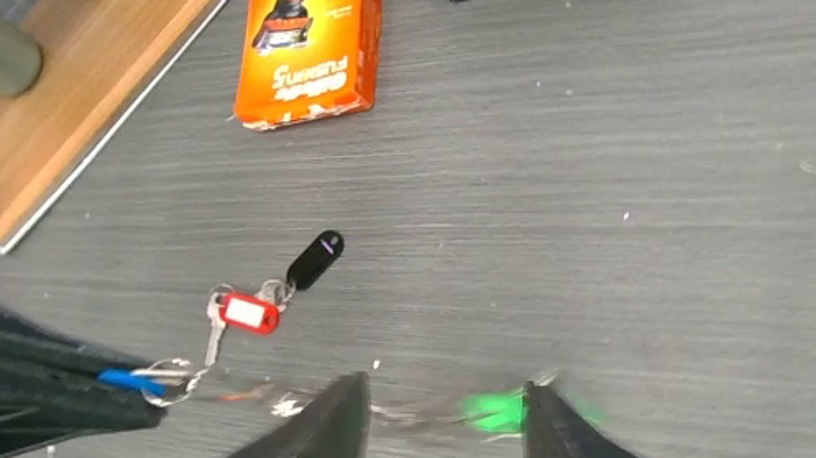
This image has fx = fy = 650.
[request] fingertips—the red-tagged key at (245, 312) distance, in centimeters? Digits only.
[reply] 32.0
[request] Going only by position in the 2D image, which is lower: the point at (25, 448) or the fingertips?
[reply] the point at (25, 448)
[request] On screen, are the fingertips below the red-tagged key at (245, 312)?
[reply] yes
